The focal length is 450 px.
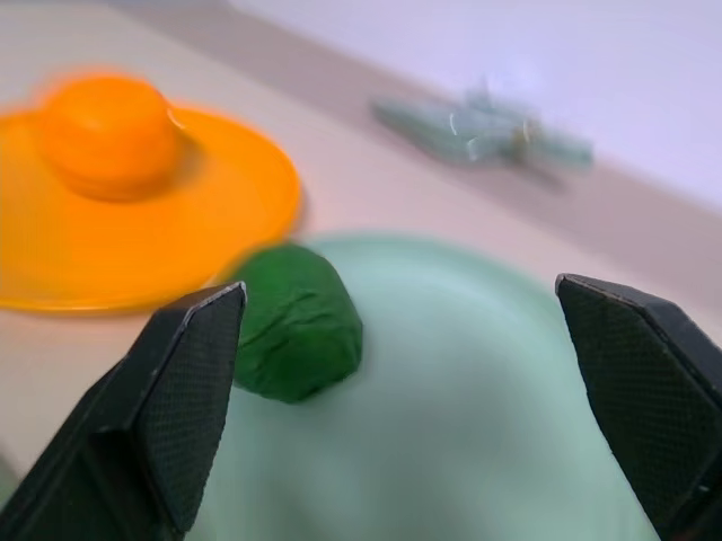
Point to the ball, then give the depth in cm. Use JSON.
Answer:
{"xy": [296, 322], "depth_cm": 15.4}

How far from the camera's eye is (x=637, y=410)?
73 mm

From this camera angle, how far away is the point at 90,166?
0.771 ft

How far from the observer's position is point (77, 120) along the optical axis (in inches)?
9.07

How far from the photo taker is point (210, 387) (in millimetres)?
79

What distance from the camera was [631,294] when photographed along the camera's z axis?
8.1cm

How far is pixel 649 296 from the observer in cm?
7.9

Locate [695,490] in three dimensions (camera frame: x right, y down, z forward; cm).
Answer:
(4.8, 3.1, 6.2)

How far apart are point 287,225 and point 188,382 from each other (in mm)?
199

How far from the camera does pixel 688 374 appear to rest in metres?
0.063

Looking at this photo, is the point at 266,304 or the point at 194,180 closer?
the point at 266,304

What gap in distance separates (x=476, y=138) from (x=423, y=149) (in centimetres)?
4.9

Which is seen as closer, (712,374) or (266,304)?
(712,374)

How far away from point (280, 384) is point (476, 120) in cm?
36.2

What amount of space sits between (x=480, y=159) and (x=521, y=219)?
101 millimetres

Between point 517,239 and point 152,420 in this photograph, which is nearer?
point 152,420

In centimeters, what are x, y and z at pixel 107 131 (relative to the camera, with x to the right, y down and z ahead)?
(-13.1, -7.4, 23.3)

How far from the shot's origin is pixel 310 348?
157mm
